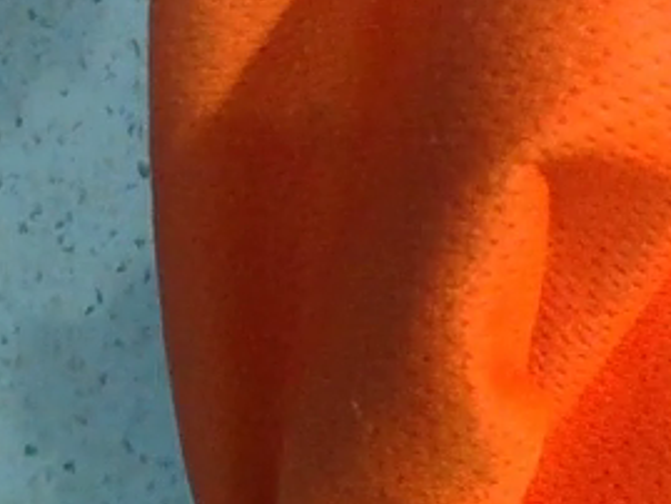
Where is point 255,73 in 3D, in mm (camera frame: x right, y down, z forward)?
(-7, -16, 86)

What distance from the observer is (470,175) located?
74 millimetres

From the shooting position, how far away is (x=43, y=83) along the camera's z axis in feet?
0.666

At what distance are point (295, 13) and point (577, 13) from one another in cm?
2.6

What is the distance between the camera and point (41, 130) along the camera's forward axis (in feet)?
0.677

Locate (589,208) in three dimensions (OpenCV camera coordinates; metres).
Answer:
(0.020, -0.003, 0.077)

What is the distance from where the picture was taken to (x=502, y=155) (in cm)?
7.3

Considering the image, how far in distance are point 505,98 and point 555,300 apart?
0.018 metres

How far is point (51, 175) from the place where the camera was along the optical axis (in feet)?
0.683

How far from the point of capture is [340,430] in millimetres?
79

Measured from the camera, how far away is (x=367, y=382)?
0.254 feet

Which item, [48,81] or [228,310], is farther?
[48,81]

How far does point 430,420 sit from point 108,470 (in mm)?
161

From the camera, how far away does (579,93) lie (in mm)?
73

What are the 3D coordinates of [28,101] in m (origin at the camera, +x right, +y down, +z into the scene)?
(-0.065, -0.032, 0.206)

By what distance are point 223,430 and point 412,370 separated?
0.080 feet

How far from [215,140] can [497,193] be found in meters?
0.027

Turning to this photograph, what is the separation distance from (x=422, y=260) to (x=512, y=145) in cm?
1.1

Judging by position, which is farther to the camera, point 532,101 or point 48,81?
point 48,81

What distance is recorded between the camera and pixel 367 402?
7.7 centimetres
